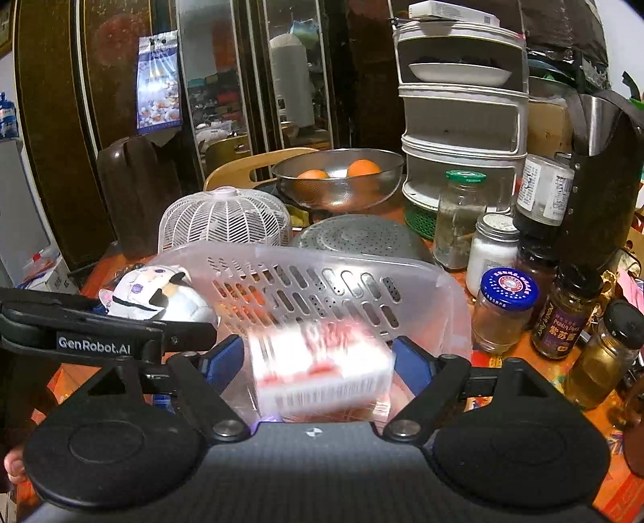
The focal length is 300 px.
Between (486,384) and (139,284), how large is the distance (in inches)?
8.11

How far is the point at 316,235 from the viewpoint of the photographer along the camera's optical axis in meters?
0.416

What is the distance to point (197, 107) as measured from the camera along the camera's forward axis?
89.8cm

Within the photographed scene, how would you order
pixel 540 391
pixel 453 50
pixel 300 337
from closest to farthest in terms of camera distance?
1. pixel 540 391
2. pixel 300 337
3. pixel 453 50

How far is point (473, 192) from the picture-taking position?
0.361m

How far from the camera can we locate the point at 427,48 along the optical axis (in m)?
0.346

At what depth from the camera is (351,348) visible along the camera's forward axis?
121 mm

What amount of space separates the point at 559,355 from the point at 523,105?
1.224 feet

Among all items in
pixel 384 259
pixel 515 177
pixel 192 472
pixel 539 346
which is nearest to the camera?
pixel 192 472

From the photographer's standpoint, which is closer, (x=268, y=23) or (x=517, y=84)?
(x=517, y=84)

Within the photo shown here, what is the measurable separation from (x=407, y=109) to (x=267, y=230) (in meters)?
0.330

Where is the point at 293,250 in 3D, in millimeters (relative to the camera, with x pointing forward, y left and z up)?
(258, 22, 16)

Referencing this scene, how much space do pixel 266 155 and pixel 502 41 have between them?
0.692 metres

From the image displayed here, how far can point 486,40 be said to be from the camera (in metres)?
0.284

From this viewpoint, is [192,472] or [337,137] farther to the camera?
[337,137]

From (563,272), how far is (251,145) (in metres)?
1.078

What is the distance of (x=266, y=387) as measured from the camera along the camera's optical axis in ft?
0.350

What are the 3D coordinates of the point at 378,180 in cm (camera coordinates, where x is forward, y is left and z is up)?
(58.9, -12.3, 18.1)

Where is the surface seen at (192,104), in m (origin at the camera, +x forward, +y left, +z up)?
(0.884, 0.448, 0.584)

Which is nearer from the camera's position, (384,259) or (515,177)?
(384,259)

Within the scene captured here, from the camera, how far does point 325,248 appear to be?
1.253 feet

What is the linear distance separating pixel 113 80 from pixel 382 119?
42.53 inches

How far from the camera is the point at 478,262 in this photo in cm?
33.8
